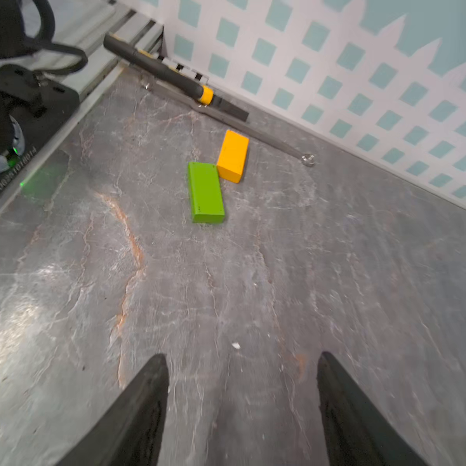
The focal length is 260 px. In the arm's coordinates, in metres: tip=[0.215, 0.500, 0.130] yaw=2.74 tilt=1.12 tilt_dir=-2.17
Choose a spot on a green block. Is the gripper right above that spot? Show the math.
Green block: at (207, 204)
Spot straight below the gripper: (182, 398)
Offset right in the picture ~ -0.002 m
Offset up in the picture ~ 0.148 m
Picture right, in the arm's axes = (cos(yaw), sin(yaw)) = (cos(2.74), sin(2.74)) = (-0.920, 0.391)
Picture up, in the arm's axes = (-sin(yaw), cos(yaw)) = (-0.391, -0.920)
Move = offset right * picture right + offset up * picture up = -0.002 * (-0.920, 0.391) + 0.148 * (-0.391, -0.920) = (-0.056, -0.137) m
New position = tip + move = (0.215, 0.500) + (-0.056, -0.137) = (0.159, 0.363) m
Distance to move = sqrt((-0.056)**2 + (-0.137)**2) = 0.148 m
Lined up (within 0.02 m)? 0.148 >= 0.02, so no
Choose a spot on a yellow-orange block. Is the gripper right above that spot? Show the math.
Yellow-orange block: at (232, 156)
Spot straight below the gripper: (182, 398)
Offset right in the picture ~ 0.021 m
Offset up in the picture ~ 0.220 m
Picture right, in the arm's axes = (cos(yaw), sin(yaw)) = (cos(2.74), sin(2.74)) = (-0.920, 0.391)
Picture up, in the arm's axes = (-sin(yaw), cos(yaw)) = (-0.391, -0.920)
Move = offset right * picture right + offset up * picture up = 0.021 * (-0.920, 0.391) + 0.220 * (-0.391, -0.920) = (-0.105, -0.194) m
New position = tip + move = (0.215, 0.500) + (-0.105, -0.194) = (0.110, 0.306) m
Distance to move = sqrt((-0.105)**2 + (-0.194)**2) = 0.221 m
Lined up (within 0.02 m)? 0.221 >= 0.02, so no
